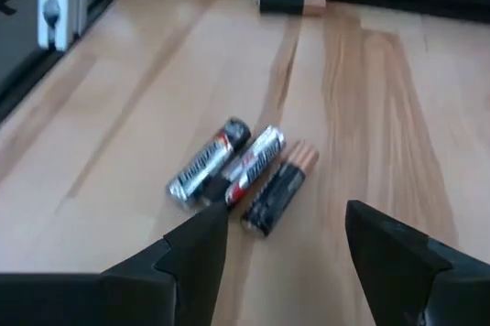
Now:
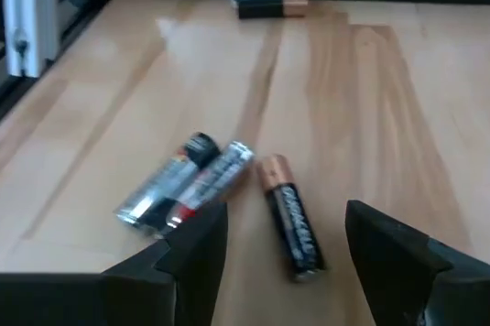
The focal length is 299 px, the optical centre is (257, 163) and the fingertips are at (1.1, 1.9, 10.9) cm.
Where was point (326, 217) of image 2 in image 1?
[337, 203]
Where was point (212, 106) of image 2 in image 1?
[236, 95]
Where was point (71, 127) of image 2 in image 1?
[102, 103]
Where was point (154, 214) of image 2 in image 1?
[200, 189]
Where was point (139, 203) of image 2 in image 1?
[187, 178]
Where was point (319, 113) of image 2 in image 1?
[332, 109]
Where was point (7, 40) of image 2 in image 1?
[39, 10]
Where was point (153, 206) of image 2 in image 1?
[200, 182]
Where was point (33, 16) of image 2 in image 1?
out of view
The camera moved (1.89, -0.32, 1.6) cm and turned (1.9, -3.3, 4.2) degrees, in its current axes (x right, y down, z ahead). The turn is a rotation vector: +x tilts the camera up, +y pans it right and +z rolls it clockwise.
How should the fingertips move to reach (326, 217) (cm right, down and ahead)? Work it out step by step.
In image 1: (337, 203)
Lens distortion: small
With the camera's turn undone = (337, 203) rotated by (-1.9, 3.3, -4.2) degrees = (359, 207)
Disparity in x = 359 − 326 = 33 px
Pixels from centre = 359 − 257 = 102 px
Depth = (focal length × move right − pixels from centre × move ahead) / disparity = (299 × 1.89 − 102 × 1.6) / 33 = (565.11 − 163.2) / 33 = 401.91 / 33 = 12.2 cm
Right of the camera = (x − centre x) × depth / focal length = (326 − 257) × 12.2 / 299 = 2.8 cm
Down from the camera = (y − centre y) × depth / focal length = (217 − 163) × 12.2 / 299 = 2.2 cm
From the fingertips = (right, down, depth) − fingertips = (2.8, 2.2, 12.2) − (1.1, 1.9, 10.9) = (1.7, 0.3, 1.3) cm
Between the fingers? maybe
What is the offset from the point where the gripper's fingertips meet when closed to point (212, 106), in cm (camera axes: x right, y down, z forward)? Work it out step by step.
In image 1: (236, 95)
Lens distortion: small
With the camera's turn undone = (236, 95) rotated by (-1.9, 3.3, -4.2) degrees = (249, 107)
Disparity in x = 249 − 212 = 37 px
Pixels from centre = 249 − 257 = -8 px
Depth = (focal length × move right − pixels from centre × move ahead) / disparity = (299 × 1.89 − (-8) × 1.6) / 37 = (565.11 − (-12.8)) / 37 = 577.91 / 37 = 15.6 cm
Right of the camera = (x − centre x) × depth / focal length = (212 − 257) × 15.6 / 299 = -2.3 cm
Down from the camera = (y − centre y) × depth / focal length = (106 − 163) × 15.6 / 299 = -3.0 cm
From the fingertips = (right, down, depth) − fingertips = (-2.3, -3.0, 15.6) − (1.1, 1.9, 10.9) = (-3.4, -4.9, 4.7) cm
Between the fingers? no
